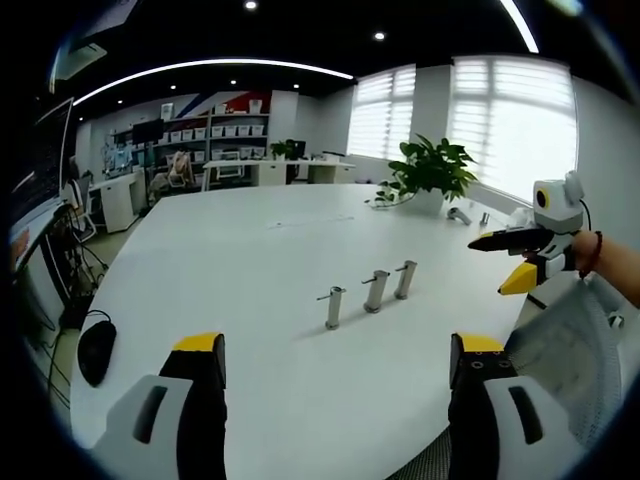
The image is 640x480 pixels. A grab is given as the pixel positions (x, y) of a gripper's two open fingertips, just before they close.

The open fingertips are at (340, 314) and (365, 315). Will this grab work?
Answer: No

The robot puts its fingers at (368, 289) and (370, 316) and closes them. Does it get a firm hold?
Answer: No

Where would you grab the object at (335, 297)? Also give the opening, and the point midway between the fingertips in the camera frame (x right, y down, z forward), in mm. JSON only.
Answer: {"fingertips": [[322, 308], [347, 309]], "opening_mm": 32, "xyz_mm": [1, 81, 258]}

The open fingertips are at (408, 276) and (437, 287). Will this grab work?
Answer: No

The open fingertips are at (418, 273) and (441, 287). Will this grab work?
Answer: No

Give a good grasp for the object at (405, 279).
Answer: [[390, 272], [418, 284]]

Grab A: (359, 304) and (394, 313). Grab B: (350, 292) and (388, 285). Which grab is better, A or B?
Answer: B

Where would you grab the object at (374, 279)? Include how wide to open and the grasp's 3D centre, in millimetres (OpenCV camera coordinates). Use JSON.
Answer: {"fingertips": [[362, 285], [389, 298]], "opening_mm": 45, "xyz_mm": [60, 68, 297]}

